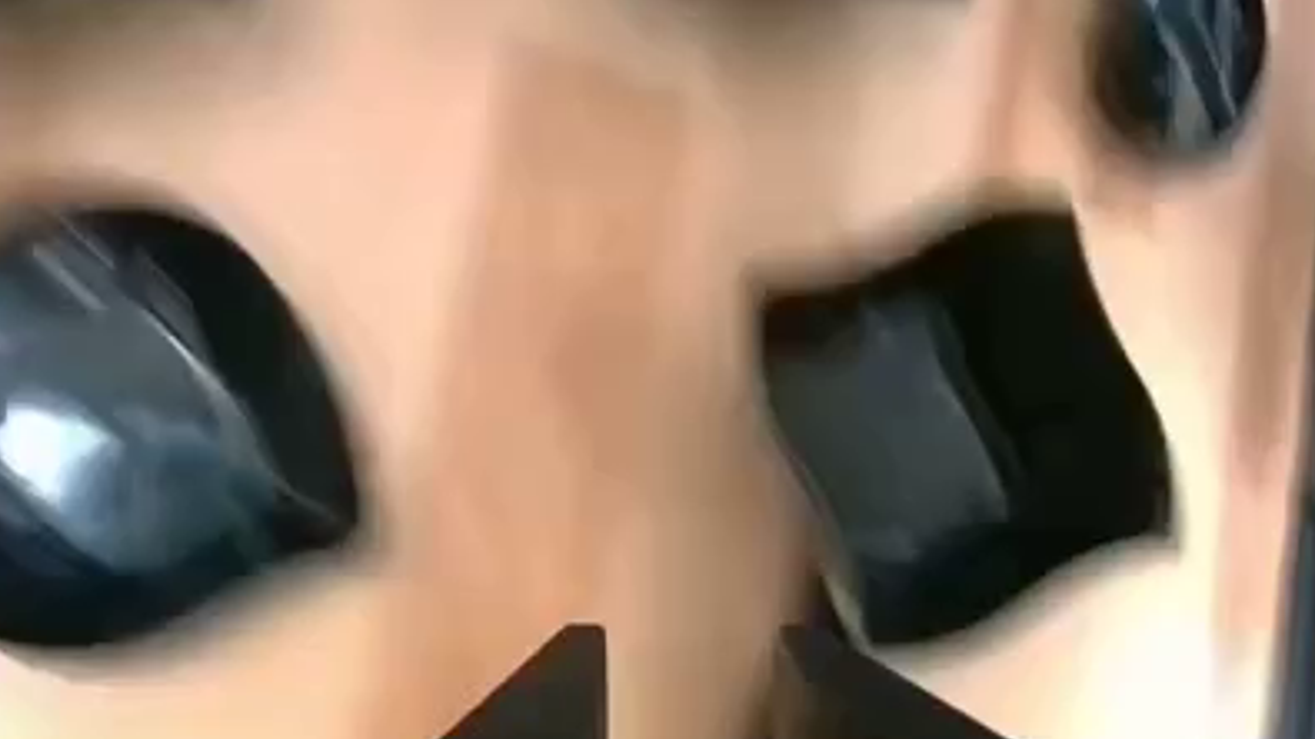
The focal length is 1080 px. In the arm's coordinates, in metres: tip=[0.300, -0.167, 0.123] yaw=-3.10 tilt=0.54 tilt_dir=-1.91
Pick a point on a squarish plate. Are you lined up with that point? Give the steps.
Squarish plate: at (963, 414)
Going straight down, the gripper lands at: (521, 666)
Gap right in the image ≈ 0.094 m
Gap up in the image ≈ 0.054 m
Image right, in the arm's axes = (cos(yaw), sin(yaw)) = (cos(-3.10), sin(-3.10)) = (-0.999, -0.042)
Image up, in the arm's axes = (-sin(yaw), cos(yaw)) = (0.042, -0.999)
Move = gap right × image right + gap up × image up = 0.094 × (-0.999, -0.042) + 0.054 × (0.042, -0.999) = (-0.092, -0.058) m
New position = tip + move = (0.300, -0.167) + (-0.092, -0.058) = (0.208, -0.225) m
Distance to move = √((-0.092)² + (-0.058)²) = 0.109 m
Lined up (within 0.02 m)? 0.109 ≥ 0.02, so no
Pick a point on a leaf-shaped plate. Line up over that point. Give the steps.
Leaf-shaped plate: at (74, 431)
Going straight down, the gripper lands at: (521, 666)
Gap right in the image ≈ -0.086 m
Gap up in the image ≈ 0.043 m
Image right, in the arm's axes = (cos(yaw), sin(yaw)) = (cos(-3.10), sin(-3.10)) = (-0.999, -0.042)
Image up, in the arm's axes = (-sin(yaw), cos(yaw)) = (0.042, -0.999)
Move = gap right × image right + gap up × image up = -0.086 × (-0.999, -0.042) + 0.043 × (0.042, -0.999) = (0.088, -0.039) m
New position = tip + move = (0.300, -0.167) + (0.088, -0.039) = (0.388, -0.206) m
Distance to move = √(0.088² + (-0.039)²) = 0.096 m
Already lined up (within 0.02 m)? 0.096 ≥ 0.02, so no
